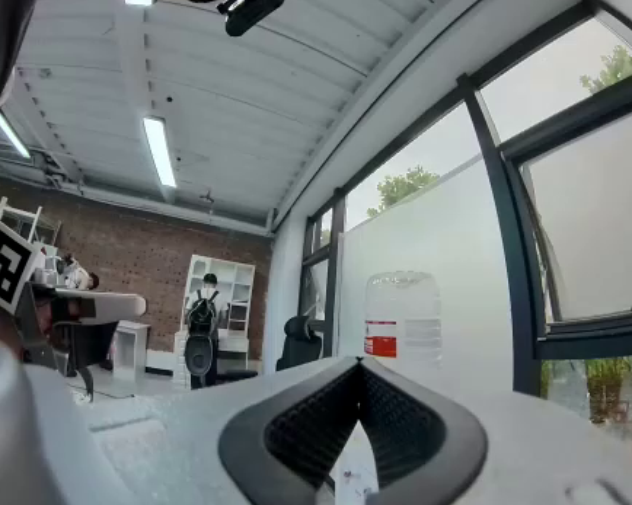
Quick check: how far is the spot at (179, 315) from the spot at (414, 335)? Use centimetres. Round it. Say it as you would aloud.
three hundred seventy-five centimetres

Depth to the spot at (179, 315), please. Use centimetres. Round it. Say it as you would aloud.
three hundred twenty-nine centimetres

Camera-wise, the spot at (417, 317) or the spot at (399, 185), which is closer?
the spot at (417, 317)

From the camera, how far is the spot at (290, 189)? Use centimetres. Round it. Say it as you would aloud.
three hundred three centimetres

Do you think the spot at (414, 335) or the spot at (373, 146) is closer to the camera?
the spot at (414, 335)

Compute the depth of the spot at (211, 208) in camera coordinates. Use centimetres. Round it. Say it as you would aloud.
three hundred seventy centimetres

